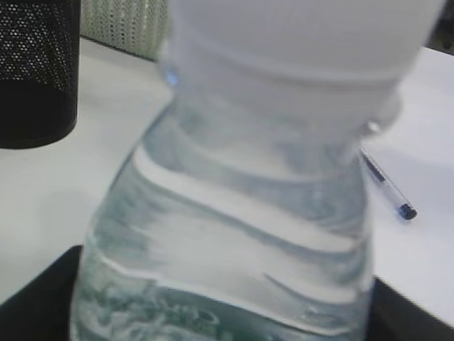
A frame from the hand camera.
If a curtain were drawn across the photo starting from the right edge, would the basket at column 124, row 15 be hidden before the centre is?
No.
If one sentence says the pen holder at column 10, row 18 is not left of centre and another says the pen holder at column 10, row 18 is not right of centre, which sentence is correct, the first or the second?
The second.
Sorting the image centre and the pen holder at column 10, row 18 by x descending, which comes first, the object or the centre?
The centre.
